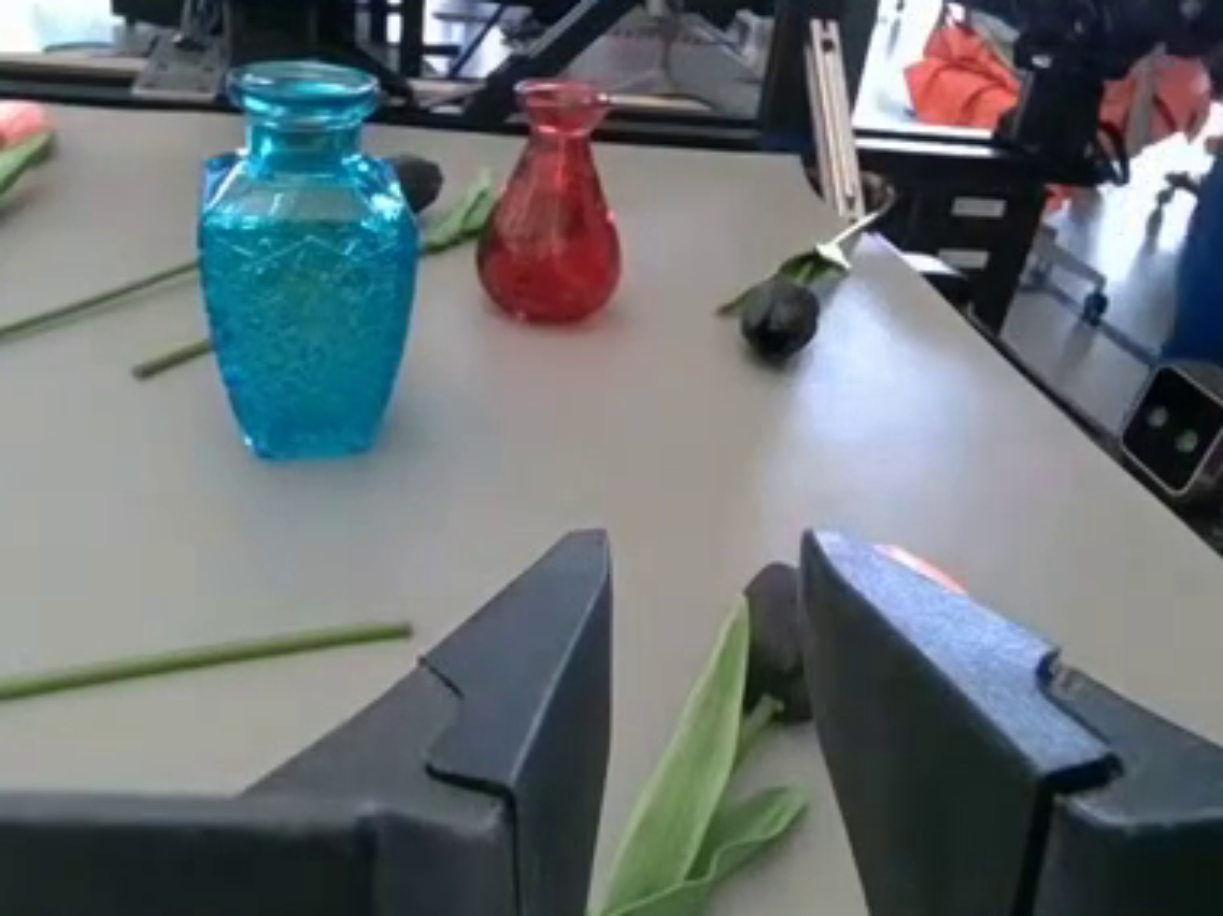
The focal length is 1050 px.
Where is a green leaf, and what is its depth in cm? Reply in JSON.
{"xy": [698, 772], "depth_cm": 24.9}
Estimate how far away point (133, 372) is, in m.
0.405
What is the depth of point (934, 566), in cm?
36.4
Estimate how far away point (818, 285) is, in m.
0.565
